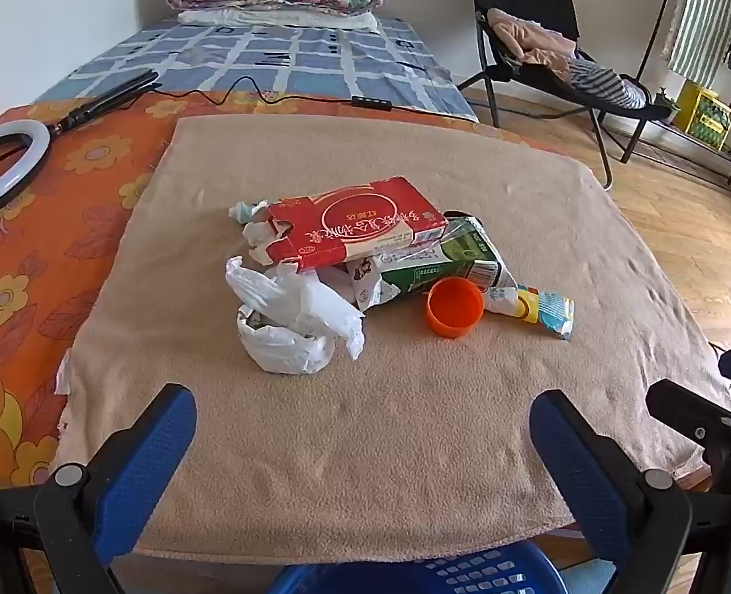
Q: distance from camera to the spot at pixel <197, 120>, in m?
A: 0.492
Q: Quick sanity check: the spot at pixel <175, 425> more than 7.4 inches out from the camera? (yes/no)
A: no
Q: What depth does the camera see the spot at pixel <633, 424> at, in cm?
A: 29.7
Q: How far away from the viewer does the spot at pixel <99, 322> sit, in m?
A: 0.270
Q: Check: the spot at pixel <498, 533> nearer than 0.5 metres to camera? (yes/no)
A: yes
